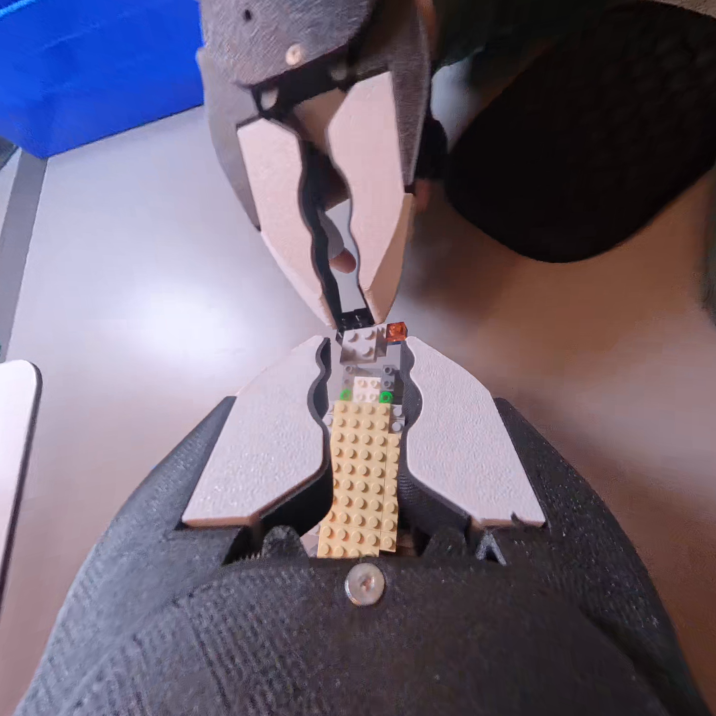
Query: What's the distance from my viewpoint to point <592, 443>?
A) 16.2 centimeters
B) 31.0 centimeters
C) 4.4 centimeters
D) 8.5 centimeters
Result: A)
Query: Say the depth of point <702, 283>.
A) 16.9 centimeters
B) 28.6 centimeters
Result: A)
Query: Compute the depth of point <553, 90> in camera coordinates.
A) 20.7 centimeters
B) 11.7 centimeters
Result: A)
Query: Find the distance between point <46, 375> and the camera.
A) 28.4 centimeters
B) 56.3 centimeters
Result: A)
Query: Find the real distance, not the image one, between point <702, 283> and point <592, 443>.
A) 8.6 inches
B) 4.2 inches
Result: B)
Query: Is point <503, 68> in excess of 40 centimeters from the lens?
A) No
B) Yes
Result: A)
